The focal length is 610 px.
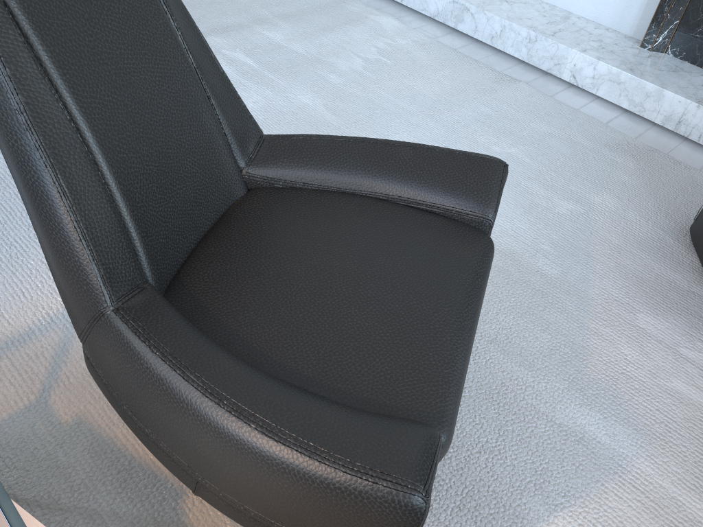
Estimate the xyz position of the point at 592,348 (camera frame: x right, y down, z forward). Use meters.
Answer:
(0.60, 0.27, 1.50)

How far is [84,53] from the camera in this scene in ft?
2.88

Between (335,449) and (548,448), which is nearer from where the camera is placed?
(335,449)

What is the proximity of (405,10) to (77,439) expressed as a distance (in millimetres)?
2556

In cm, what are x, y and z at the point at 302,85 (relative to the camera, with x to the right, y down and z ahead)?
(-19, -59, 233)

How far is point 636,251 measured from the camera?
182 centimetres

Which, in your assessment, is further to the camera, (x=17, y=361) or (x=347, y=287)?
(x=17, y=361)

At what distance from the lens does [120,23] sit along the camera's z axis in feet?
3.10

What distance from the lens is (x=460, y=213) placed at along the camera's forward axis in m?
1.24

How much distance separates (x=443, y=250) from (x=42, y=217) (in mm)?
689

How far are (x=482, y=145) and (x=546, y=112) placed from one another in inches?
16.3

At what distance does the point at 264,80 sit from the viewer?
2.32 metres

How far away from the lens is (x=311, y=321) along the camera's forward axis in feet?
3.29

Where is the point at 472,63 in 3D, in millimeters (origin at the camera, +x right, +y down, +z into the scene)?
(532, -771, 2668)

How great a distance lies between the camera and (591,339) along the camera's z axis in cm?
153

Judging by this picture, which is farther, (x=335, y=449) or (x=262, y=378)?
(x=262, y=378)

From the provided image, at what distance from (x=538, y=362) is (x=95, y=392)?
3.26ft

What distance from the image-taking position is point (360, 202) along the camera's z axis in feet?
4.11

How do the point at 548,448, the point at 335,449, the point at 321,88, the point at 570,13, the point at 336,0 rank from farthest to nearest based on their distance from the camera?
the point at 336,0
the point at 570,13
the point at 321,88
the point at 548,448
the point at 335,449

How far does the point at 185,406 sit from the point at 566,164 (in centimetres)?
172

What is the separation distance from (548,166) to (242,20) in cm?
151

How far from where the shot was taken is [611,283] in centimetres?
170

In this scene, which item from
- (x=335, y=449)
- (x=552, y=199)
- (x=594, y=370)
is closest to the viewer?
(x=335, y=449)
